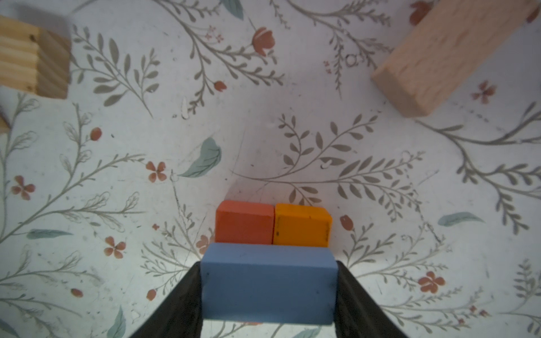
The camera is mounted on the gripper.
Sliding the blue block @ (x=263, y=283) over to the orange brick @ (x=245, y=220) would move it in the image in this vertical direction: up.
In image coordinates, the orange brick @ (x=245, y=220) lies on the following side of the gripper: left.
